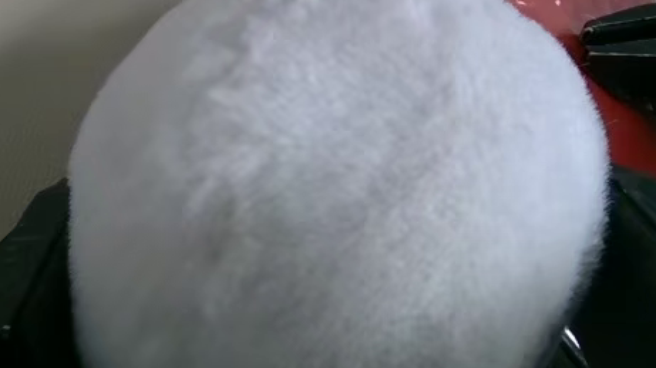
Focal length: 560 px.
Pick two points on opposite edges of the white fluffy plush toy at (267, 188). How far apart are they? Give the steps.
Physical size ≈ 6.7 cm
Endpoints: (68, 183), (607, 199)
Apparent size = √((607 − 68)² + (199 − 183)²) = 539 px
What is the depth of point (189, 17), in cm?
6.7
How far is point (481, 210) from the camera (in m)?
0.061
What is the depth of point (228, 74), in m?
0.061
